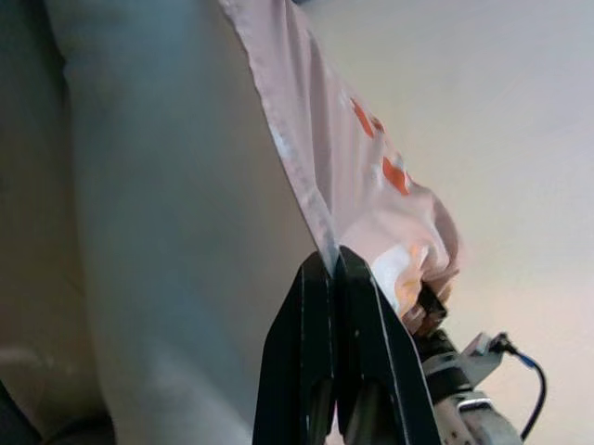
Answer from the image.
Relative to the camera, is the surface at (327, 245) farther off than the surface at (283, 403)?
yes
which is deeper the surface at (269, 338) or the pillowcase at (320, 233)
the pillowcase at (320, 233)
What's the distance to the surface at (332, 254) from the camera position? Report lengths in centimetres.
about 9.3 cm
Quick check: how far is the surface at (327, 245) from the pillowcase at (320, 233)? Report lengths in centimetres.
about 0.4 cm
I'd like the distance from the camera to the surface at (349, 271). Report lengths in centimetres.
about 8.4 cm
What is the depth value of the surface at (299, 294)? Report lengths in centimetres.
about 8.1 cm
